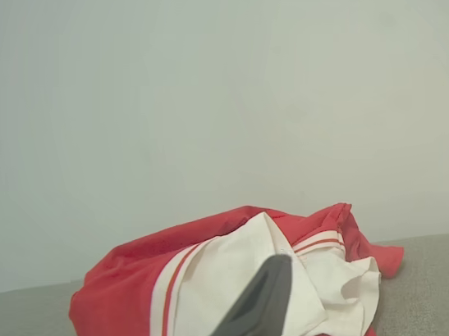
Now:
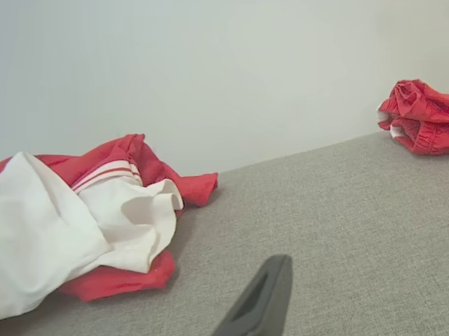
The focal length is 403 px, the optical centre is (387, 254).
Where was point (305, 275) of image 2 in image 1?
out of view
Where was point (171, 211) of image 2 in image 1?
[376, 288]
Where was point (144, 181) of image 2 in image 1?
[347, 250]
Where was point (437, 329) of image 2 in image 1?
out of view
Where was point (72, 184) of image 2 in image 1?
[294, 249]
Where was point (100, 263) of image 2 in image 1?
[321, 331]
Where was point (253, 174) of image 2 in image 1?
[432, 251]
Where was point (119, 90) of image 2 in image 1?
[317, 156]
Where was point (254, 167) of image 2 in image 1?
[431, 244]
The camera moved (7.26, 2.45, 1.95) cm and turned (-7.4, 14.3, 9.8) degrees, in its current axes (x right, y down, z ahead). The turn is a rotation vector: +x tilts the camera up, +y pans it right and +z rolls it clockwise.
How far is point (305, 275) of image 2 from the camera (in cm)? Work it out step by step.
Match in image 1: out of view, so can't triangulate
Depth by eye ≈ 25.7 cm
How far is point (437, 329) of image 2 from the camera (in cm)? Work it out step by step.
Match in image 1: out of view, so can't triangulate
Depth by eye ≈ 21.2 cm
